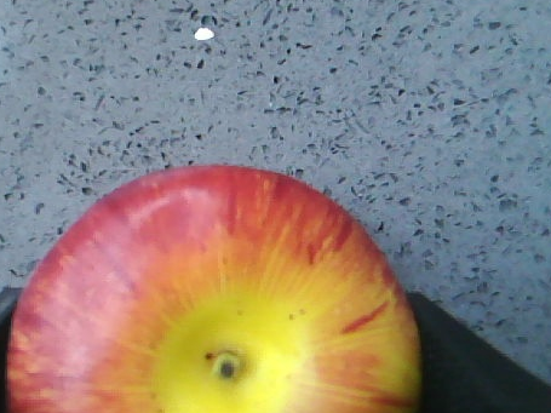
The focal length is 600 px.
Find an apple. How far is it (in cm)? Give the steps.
Location: (213, 334)
Edges: (12, 330), (415, 330)
Size in the image = 415 − 12 = 403 px
Real size ≈ 6.5 cm
Depth = focal length × real size ÷ size in the image = 600 × 6.5 ÷ 403 = 9.7 cm
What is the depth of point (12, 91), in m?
0.162
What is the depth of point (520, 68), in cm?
17.1
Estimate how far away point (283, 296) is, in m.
0.092
